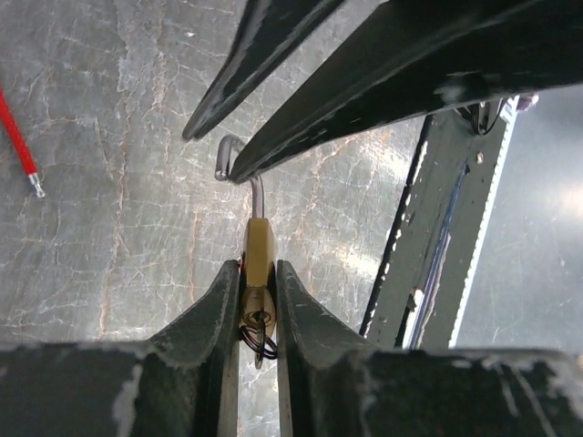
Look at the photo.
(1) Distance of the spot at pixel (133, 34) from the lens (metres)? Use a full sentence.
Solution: The distance between the lens and the spot at pixel (133, 34) is 0.227 m.
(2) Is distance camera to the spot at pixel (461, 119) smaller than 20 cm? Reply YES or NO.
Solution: NO
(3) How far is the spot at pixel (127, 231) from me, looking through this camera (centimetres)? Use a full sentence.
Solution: The camera sees the spot at pixel (127, 231) at a depth of 22.8 cm.
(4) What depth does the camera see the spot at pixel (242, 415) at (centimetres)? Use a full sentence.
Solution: In camera coordinates, the spot at pixel (242, 415) has a depth of 27.5 cm.
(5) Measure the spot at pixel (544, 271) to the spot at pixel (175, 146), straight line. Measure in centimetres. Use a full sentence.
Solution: The distance separating the spot at pixel (544, 271) and the spot at pixel (175, 146) is roughly 48.7 cm.
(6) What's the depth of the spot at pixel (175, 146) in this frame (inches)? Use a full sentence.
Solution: The spot at pixel (175, 146) appears at a camera distance of 9.6 in.
